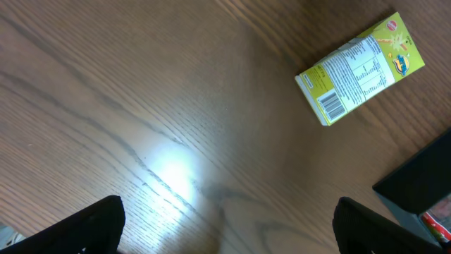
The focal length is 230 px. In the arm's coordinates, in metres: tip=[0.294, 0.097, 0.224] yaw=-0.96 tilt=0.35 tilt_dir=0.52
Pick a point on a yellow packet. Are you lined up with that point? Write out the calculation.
Yellow packet: at (378, 58)
Where the gripper would land: (221, 132)
Error right in the picture ≈ 0.197 m
Error up in the picture ≈ 0.100 m
Picture right, in the arm's axes = (cos(yaw), sin(yaw)) = (cos(-0.96), sin(-0.96)) = (0.574, -0.819)
Picture up, in the arm's axes = (-sin(yaw), cos(yaw)) = (0.819, 0.574)
Move = error right × picture right + error up × picture up = 0.197 × (0.574, -0.819) + 0.100 × (0.819, 0.574) = (0.195, -0.104) m
Target = tip + move = (0.294, 0.097) + (0.195, -0.104) = (0.489, -0.007) m
Distance to move = √(0.195² + (-0.104)²) = 0.221 m
Lined up (within 0.02 m)? 0.221 ≥ 0.02, so no
